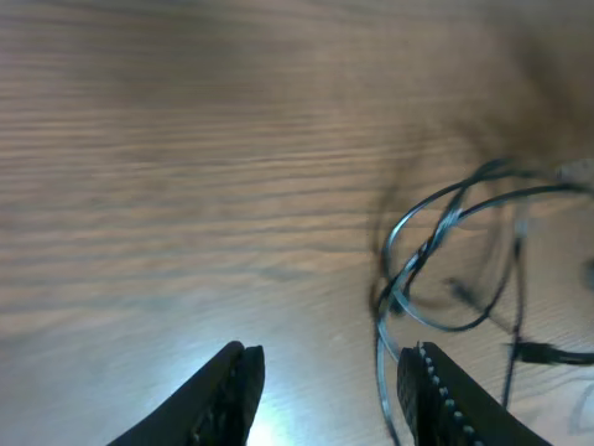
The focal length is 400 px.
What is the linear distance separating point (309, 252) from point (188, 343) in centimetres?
10.6

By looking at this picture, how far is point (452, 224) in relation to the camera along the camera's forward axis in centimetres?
34.4

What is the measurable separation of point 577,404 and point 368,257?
0.928 feet

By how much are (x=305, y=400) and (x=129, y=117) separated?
0.24 metres

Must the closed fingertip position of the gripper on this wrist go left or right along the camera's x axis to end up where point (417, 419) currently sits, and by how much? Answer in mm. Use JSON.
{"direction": "right", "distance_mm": 19}

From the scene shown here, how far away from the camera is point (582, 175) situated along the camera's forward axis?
1.284 feet

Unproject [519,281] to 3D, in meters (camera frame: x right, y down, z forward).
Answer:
(0.211, 0.056, 0.364)

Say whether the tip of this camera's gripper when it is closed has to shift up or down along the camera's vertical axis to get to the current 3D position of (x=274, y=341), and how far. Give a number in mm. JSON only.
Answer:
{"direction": "down", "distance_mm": 53}

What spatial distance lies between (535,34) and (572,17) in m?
0.06

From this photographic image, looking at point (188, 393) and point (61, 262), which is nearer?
point (188, 393)

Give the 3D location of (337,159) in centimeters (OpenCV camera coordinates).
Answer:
(3.2, -5.0, 31.6)

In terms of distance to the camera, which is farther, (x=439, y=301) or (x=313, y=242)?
(x=439, y=301)

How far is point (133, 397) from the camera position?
271 millimetres

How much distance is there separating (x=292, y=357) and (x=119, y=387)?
0.12 meters

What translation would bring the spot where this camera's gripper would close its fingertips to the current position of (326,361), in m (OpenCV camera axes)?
(0.015, 0.072, 0.213)

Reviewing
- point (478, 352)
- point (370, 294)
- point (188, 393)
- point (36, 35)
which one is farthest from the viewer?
point (478, 352)

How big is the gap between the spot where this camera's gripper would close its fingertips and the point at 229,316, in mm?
205

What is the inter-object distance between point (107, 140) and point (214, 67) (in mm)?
88

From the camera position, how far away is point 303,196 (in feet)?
1.01

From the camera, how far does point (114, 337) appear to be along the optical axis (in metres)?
0.27

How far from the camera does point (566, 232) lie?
38.3 centimetres

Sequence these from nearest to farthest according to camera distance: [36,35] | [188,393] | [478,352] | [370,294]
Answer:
[188,393]
[36,35]
[370,294]
[478,352]

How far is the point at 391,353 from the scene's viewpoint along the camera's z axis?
0.32 metres

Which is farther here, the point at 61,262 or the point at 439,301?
the point at 439,301

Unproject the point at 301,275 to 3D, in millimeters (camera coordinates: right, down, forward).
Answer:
(4, 40, 305)

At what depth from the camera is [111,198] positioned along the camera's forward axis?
27.1 centimetres

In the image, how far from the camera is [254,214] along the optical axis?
0.971ft
